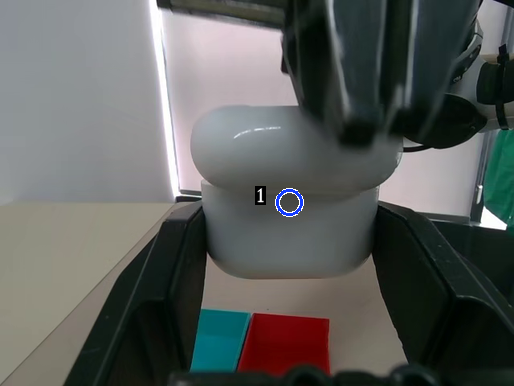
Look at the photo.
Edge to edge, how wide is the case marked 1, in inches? Maybe 1.9 inches.
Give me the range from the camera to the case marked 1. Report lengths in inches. Maybe 3.2 inches.
